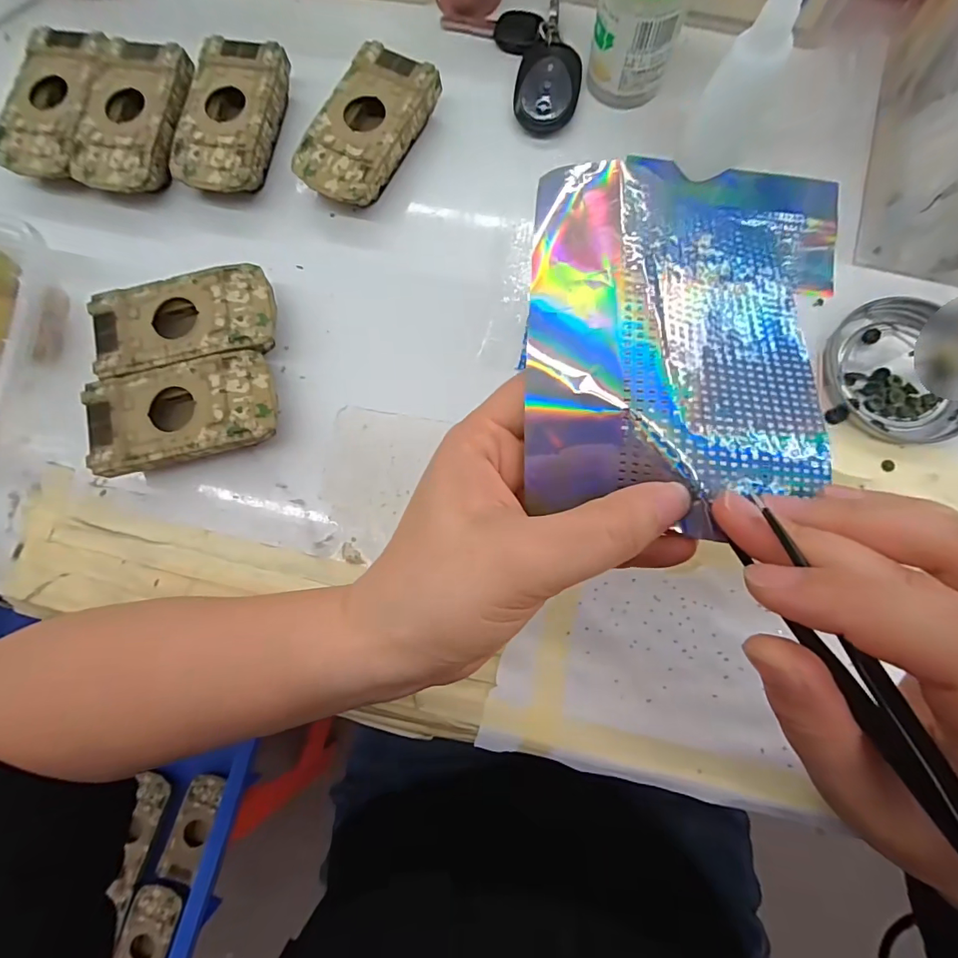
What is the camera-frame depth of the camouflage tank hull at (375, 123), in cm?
27.9
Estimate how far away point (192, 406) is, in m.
0.240
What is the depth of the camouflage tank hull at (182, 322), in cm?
26.2
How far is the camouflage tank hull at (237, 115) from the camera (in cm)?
28.3
